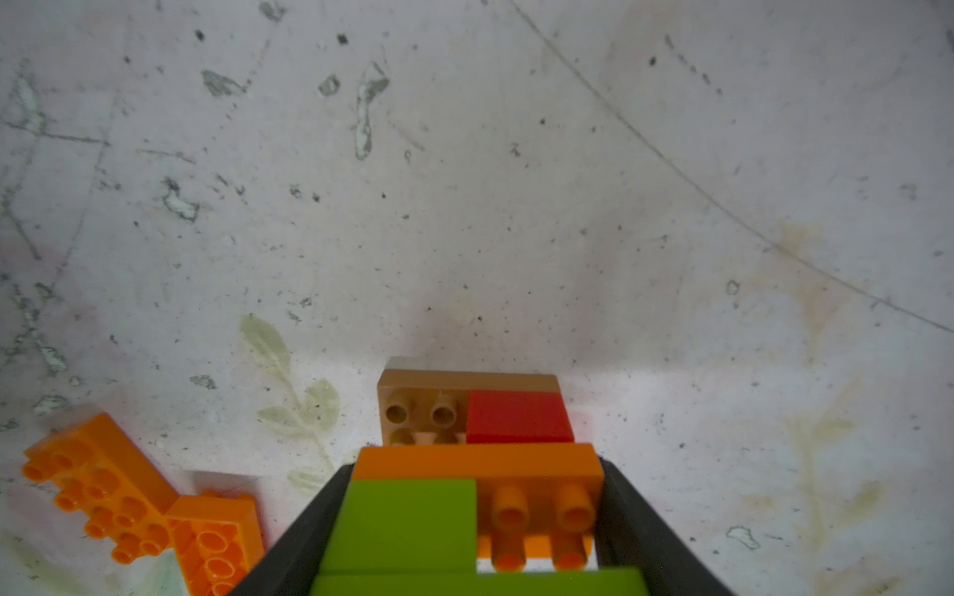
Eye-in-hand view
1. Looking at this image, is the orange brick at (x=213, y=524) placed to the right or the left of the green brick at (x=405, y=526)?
left
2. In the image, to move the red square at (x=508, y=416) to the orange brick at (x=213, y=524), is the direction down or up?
down
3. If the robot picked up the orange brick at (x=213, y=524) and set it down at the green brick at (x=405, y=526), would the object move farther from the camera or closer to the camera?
closer
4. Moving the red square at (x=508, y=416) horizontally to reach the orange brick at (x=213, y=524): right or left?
left
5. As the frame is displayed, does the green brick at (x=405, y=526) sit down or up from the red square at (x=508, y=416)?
down
